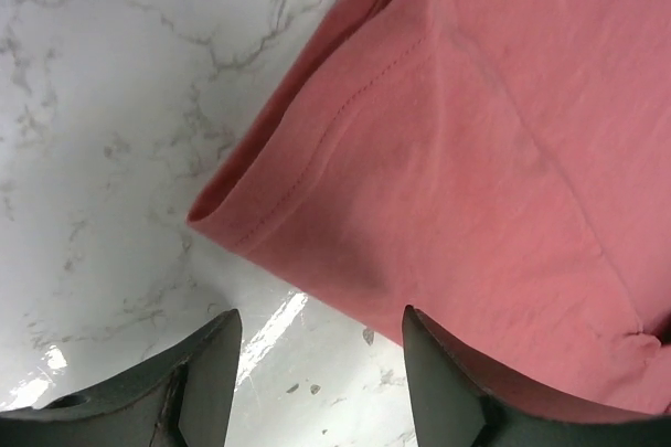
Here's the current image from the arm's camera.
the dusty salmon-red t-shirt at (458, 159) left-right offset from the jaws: 5.9 centimeters to the right
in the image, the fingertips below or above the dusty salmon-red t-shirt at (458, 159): below
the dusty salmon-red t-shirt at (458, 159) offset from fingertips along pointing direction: 7.1 centimeters
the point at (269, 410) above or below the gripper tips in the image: below
